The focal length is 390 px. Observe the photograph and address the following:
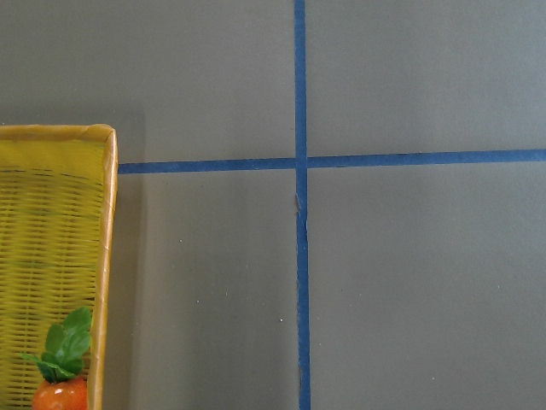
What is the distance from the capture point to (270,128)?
0.367 meters

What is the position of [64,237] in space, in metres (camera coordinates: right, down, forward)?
(-0.198, 0.032, 0.372)

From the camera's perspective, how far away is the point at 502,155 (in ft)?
1.131

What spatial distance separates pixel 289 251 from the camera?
14.10 inches

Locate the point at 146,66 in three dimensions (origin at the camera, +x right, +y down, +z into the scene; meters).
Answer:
(-0.124, -0.134, 0.384)

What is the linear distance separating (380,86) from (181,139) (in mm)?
192

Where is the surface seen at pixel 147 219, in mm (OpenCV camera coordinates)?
(-120, 14, 372)

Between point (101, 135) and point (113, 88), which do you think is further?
point (113, 88)

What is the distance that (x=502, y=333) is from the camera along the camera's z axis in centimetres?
33.5

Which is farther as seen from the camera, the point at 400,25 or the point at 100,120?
the point at 100,120

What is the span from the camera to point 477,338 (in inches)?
13.27

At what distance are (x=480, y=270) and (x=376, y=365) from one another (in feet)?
0.400

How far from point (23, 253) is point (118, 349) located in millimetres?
129

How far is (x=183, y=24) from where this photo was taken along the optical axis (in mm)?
383

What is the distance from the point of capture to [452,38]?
355 mm

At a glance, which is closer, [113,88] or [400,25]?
[400,25]

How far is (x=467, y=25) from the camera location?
0.355m

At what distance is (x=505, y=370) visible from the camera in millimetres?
333

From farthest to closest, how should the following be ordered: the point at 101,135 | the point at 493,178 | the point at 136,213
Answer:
the point at 136,213
the point at 493,178
the point at 101,135

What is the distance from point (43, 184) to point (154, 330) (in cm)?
17.5

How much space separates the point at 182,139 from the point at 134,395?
0.240 metres

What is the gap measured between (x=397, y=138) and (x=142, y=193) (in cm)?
24.1

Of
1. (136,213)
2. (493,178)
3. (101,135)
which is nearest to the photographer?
(101,135)
